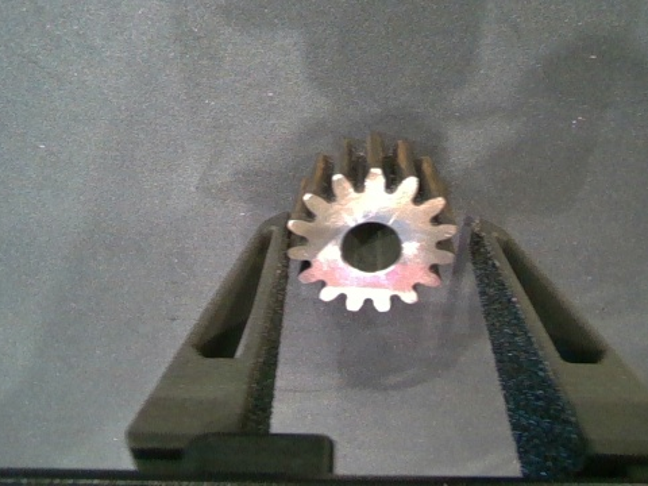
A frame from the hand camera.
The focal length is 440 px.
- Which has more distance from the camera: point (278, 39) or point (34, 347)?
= point (34, 347)
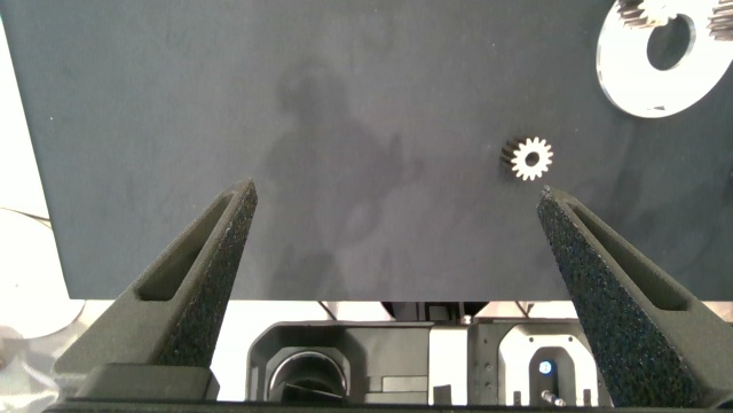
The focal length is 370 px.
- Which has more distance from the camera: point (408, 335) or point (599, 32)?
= point (408, 335)
